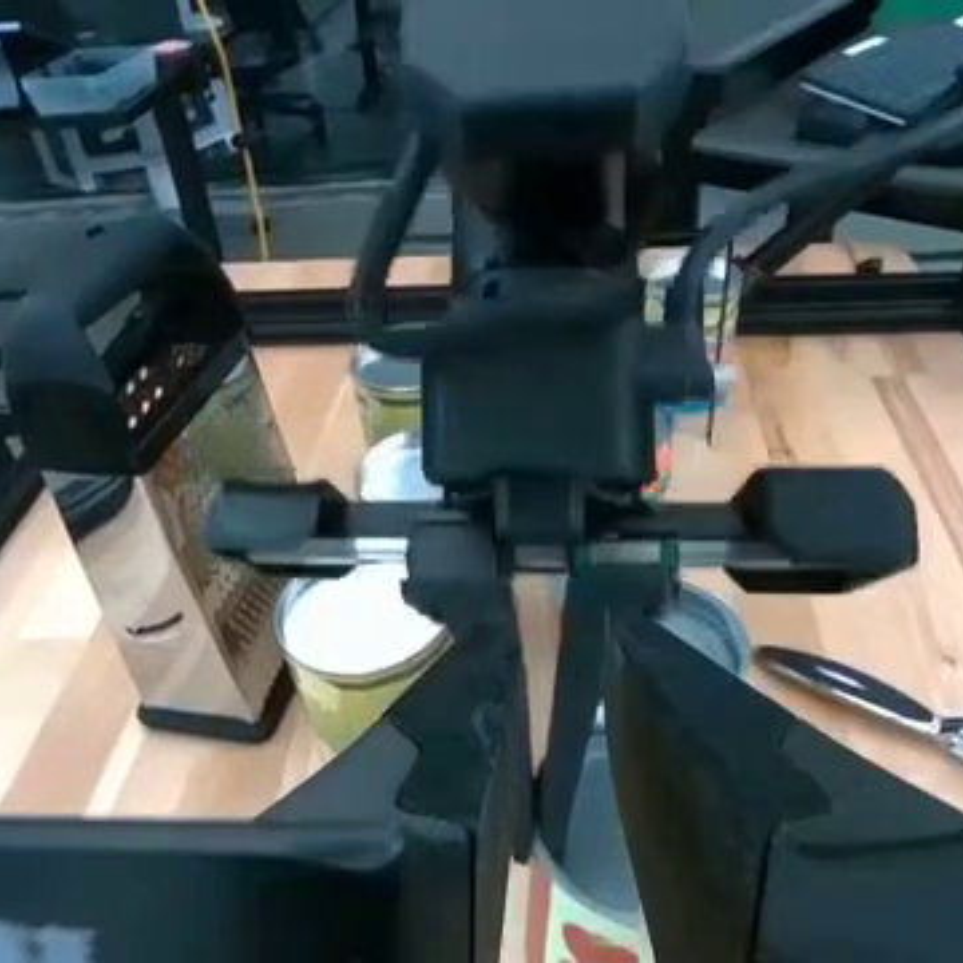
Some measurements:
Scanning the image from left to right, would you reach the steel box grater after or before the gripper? before
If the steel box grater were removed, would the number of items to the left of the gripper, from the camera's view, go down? yes
